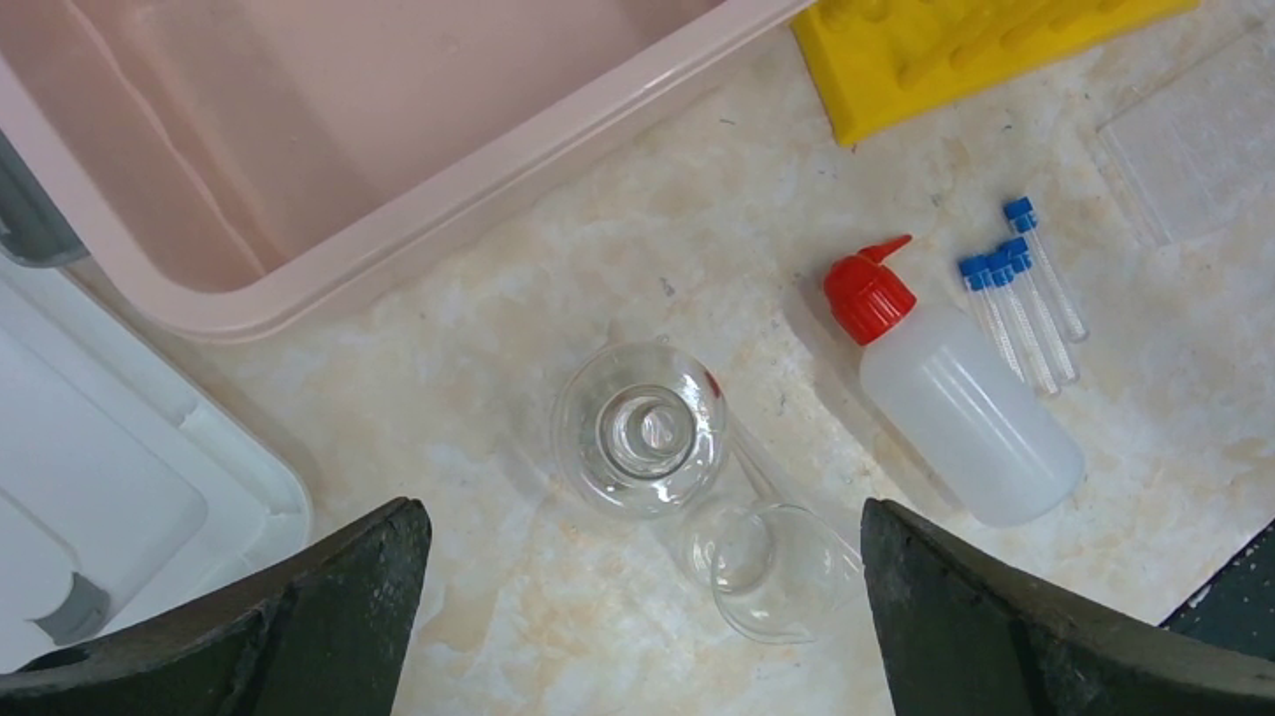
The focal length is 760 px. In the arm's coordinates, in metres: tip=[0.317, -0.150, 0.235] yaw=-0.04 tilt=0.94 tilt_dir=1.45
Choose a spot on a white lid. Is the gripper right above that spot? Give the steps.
White lid: at (72, 469)
Spot straight below the gripper: (594, 493)
Error right in the picture ≈ -0.228 m
Error up in the picture ≈ 0.009 m
Picture right, in the arm's axes = (cos(yaw), sin(yaw)) = (cos(-0.04), sin(-0.04)) = (0.999, -0.040)
Picture up, in the arm's axes = (-sin(yaw), cos(yaw)) = (0.040, 0.999)
Move = error right · picture right + error up · picture up = -0.228 · (0.999, -0.040) + 0.009 · (0.040, 0.999) = (-0.227, 0.018) m
Goal = tip + move = (0.317, -0.150) + (-0.227, 0.018) = (0.090, -0.132) m
Distance to move = √((-0.227)² + 0.018²) = 0.228 m
Lined up (within 0.02 m)? 0.228 ≥ 0.02, so no
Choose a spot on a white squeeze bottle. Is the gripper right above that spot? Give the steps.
White squeeze bottle: at (966, 413)
Spot straight below the gripper: (594, 493)
Error right in the picture ≈ 0.171 m
Error up in the picture ≈ 0.037 m
Picture right, in the arm's axes = (cos(yaw), sin(yaw)) = (cos(-0.04), sin(-0.04)) = (0.999, -0.040)
Picture up, in the arm's axes = (-sin(yaw), cos(yaw)) = (0.040, 0.999)
Move = error right · picture right + error up · picture up = 0.171 · (0.999, -0.040) + 0.037 · (0.040, 0.999) = (0.172, 0.030) m
Goal = tip + move = (0.317, -0.150) + (0.172, 0.030) = (0.489, -0.120) m
Distance to move = √(0.172² + 0.030²) = 0.175 m
Lined up (within 0.02 m)? 0.175 ≥ 0.02, so no
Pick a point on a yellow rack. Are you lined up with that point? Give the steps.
Yellow rack: at (900, 53)
Spot straight below the gripper: (594, 493)
Error right in the picture ≈ 0.154 m
Error up in the picture ≈ 0.221 m
Picture right, in the arm's axes = (cos(yaw), sin(yaw)) = (cos(-0.04), sin(-0.04)) = (0.999, -0.040)
Picture up, in the arm's axes = (-sin(yaw), cos(yaw)) = (0.040, 0.999)
Move = error right · picture right + error up · picture up = 0.154 · (0.999, -0.040) + 0.221 · (0.040, 0.999) = (0.163, 0.215) m
Goal = tip + move = (0.317, -0.150) + (0.163, 0.215) = (0.480, 0.065) m
Distance to move = √(0.163² + 0.215²) = 0.270 m
Lined up (within 0.02 m)? 0.270 ≥ 0.02, so no
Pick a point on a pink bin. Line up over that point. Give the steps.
Pink bin: at (274, 144)
Spot straight below the gripper: (594, 493)
Error right in the picture ≈ -0.146 m
Error up in the picture ≈ 0.158 m
Picture right, in the arm's axes = (cos(yaw), sin(yaw)) = (cos(-0.04), sin(-0.04)) = (0.999, -0.040)
Picture up, in the arm's axes = (-sin(yaw), cos(yaw)) = (0.040, 0.999)
Move = error right · picture right + error up · picture up = -0.146 · (0.999, -0.040) + 0.158 · (0.040, 0.999) = (-0.140, 0.164) m
Goal = tip + move = (0.317, -0.150) + (-0.140, 0.164) = (0.177, 0.014) m
Distance to move = √((-0.140)² + 0.164²) = 0.216 m
Lined up before the move (within 0.02 m)? 0.216 ≥ 0.02, so no
